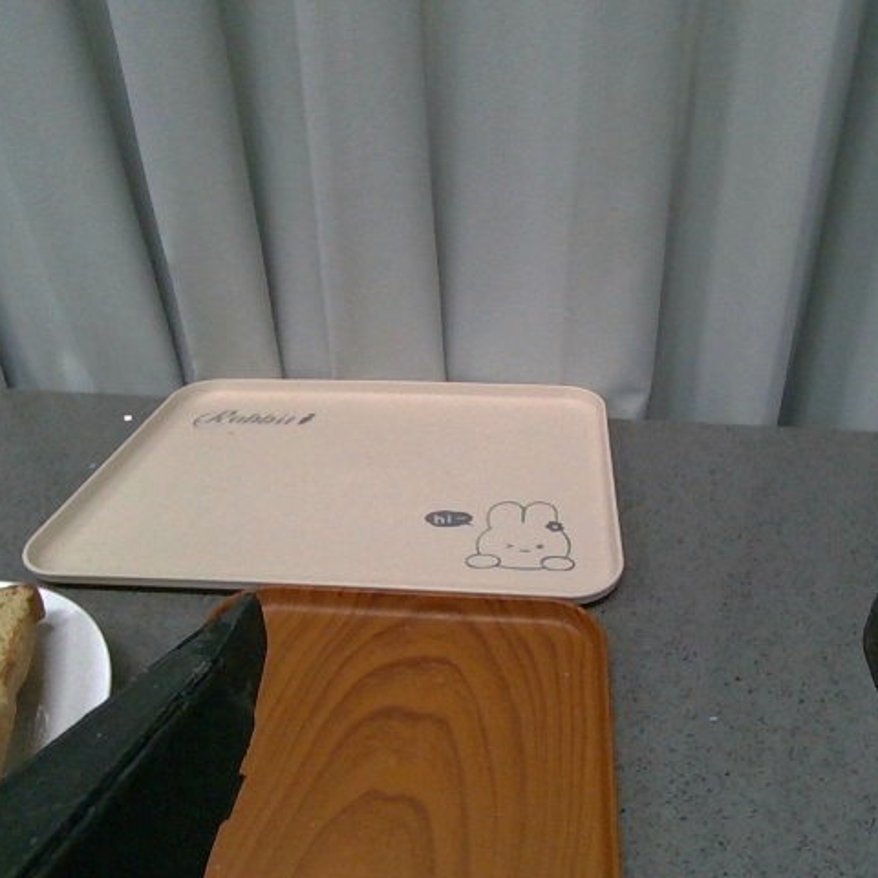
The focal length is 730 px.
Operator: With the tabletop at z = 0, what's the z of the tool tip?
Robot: roughly 23.1cm
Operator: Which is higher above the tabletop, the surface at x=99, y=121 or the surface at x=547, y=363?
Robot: the surface at x=99, y=121
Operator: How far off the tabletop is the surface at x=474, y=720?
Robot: roughly 0.0cm
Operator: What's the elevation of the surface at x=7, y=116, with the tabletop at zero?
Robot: roughly 24.0cm
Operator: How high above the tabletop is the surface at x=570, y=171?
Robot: roughly 20.2cm
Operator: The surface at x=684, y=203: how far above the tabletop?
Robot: roughly 17.6cm
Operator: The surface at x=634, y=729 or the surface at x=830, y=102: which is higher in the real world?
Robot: the surface at x=830, y=102
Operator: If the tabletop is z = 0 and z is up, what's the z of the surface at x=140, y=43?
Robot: roughly 28.8cm
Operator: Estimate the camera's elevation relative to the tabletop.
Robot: roughly 30.2cm
